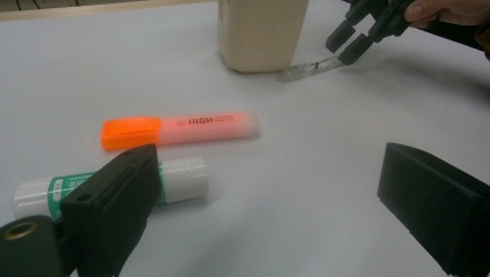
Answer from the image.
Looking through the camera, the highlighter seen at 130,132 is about 18.4 centimeters away.
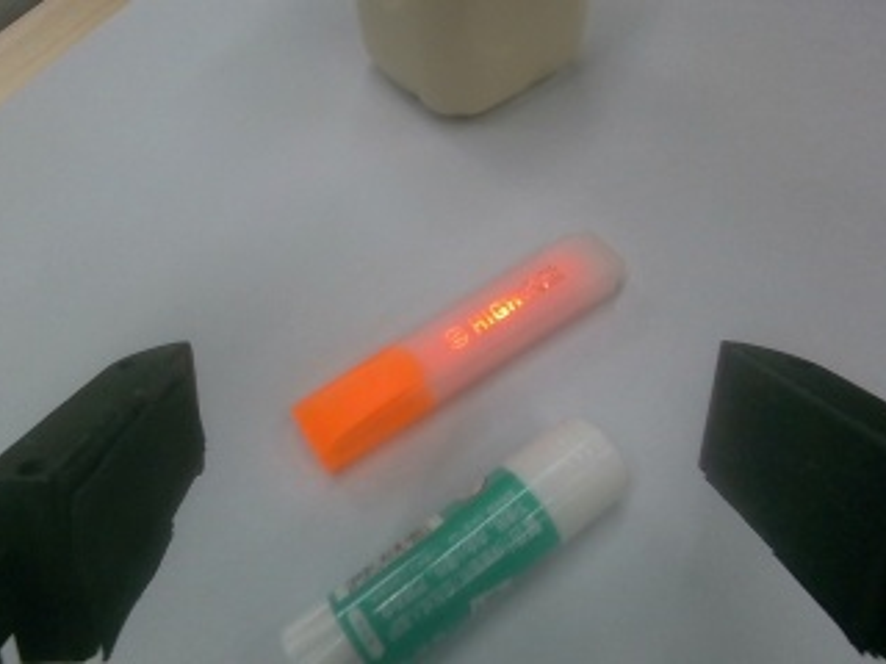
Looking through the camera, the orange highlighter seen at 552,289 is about 19.8 centimeters away.
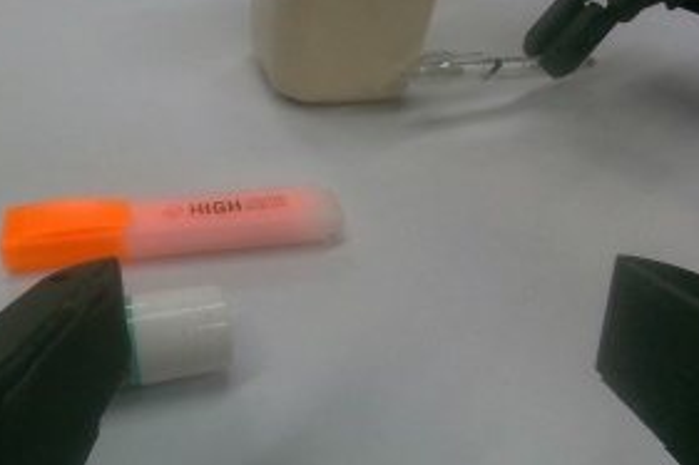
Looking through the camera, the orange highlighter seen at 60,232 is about 18.3 centimeters away.
